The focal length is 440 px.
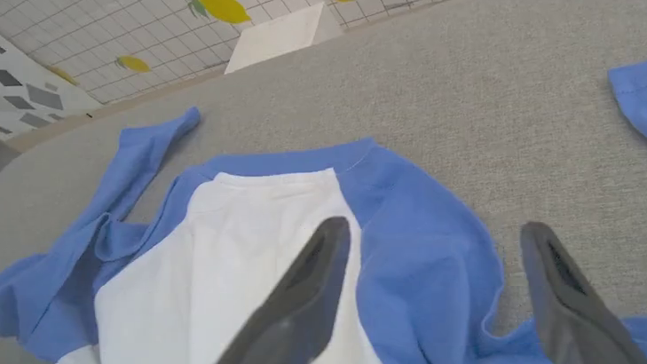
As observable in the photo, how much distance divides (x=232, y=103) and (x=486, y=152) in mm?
263

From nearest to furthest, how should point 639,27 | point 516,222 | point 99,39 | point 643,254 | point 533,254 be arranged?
point 533,254 < point 643,254 < point 516,222 < point 639,27 < point 99,39

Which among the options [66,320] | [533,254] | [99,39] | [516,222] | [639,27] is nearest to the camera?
[533,254]

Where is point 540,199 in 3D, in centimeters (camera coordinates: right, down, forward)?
(11.1, 0.9, 21.0)

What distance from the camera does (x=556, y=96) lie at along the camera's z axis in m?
0.240

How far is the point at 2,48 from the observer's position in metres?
1.267

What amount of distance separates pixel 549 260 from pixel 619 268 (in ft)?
0.407

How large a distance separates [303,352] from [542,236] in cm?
5.6

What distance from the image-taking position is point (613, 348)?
62 mm

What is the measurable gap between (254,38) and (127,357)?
2.717ft

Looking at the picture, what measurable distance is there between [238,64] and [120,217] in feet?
2.063

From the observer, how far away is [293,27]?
37.05 inches

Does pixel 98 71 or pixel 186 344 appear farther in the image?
pixel 98 71

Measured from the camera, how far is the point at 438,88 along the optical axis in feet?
0.971

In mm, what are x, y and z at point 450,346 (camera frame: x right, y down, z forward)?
(53, 69, 176)

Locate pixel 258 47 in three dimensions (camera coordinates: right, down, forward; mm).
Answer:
(-129, -282, 974)

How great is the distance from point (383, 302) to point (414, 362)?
0.098ft

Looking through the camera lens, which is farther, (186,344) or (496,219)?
(186,344)

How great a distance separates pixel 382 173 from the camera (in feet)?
0.858

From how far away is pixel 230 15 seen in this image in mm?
1024

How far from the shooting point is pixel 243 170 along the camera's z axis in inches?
13.31

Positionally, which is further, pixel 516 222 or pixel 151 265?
pixel 151 265

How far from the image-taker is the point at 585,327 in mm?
68
